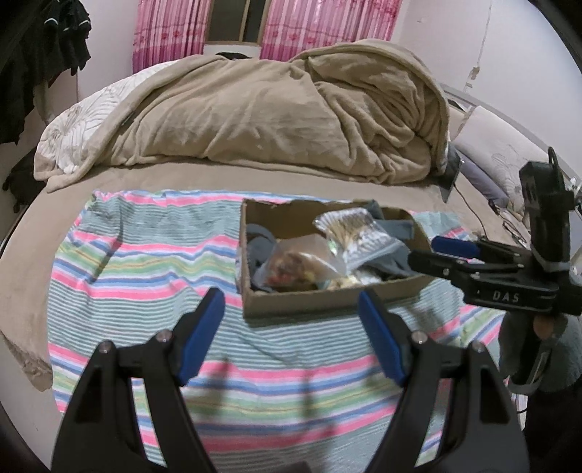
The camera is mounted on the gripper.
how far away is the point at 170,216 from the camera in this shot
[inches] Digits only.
11.9
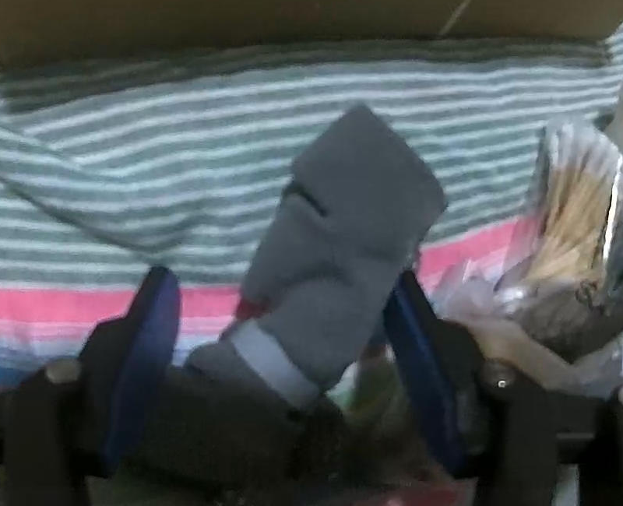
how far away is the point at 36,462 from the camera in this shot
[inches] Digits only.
2.2
